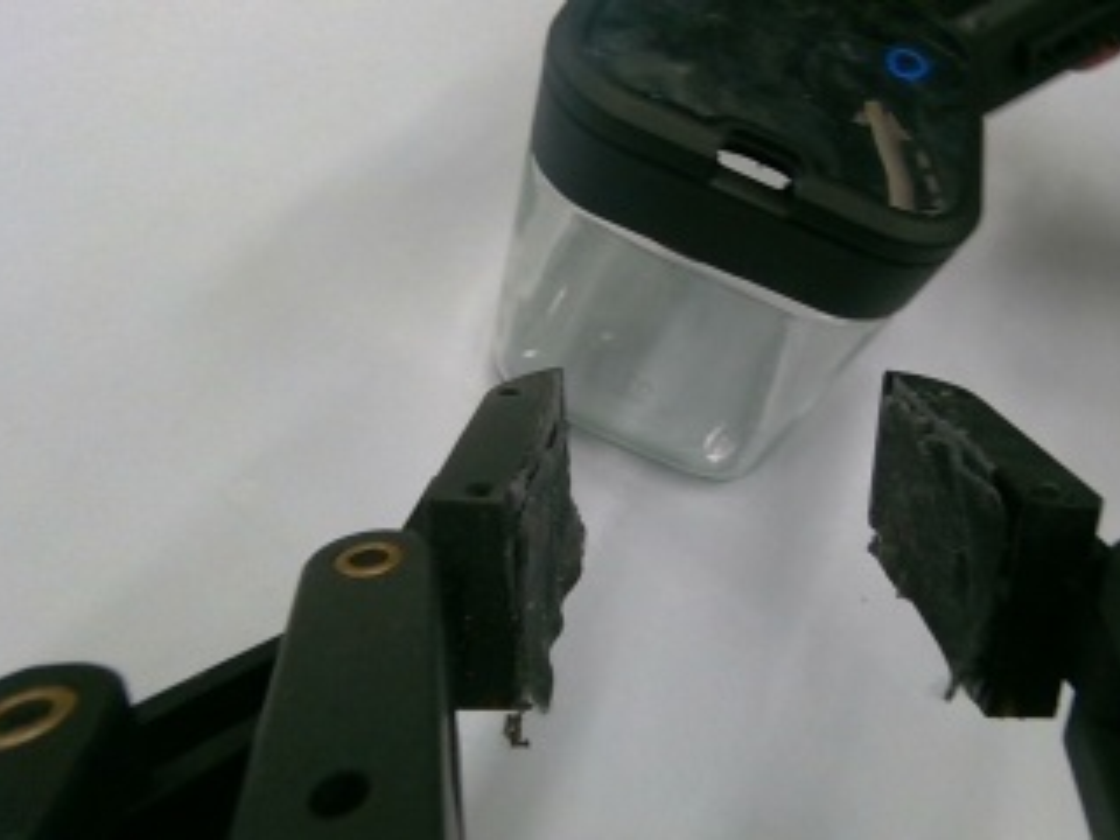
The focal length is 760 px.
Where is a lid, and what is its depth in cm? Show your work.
Position in the image: (757, 131)
Endpoints: (537, 159), (978, 159)
Size in pixels = 978 − 537 = 441 px
True size ≈ 7.2 cm
Depth = focal length × true size ÷ size in pixels = 760 × 7.2 ÷ 441 = 12.4 cm
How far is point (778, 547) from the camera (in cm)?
17.9
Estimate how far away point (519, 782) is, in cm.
13.8
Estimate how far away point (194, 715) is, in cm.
6.5
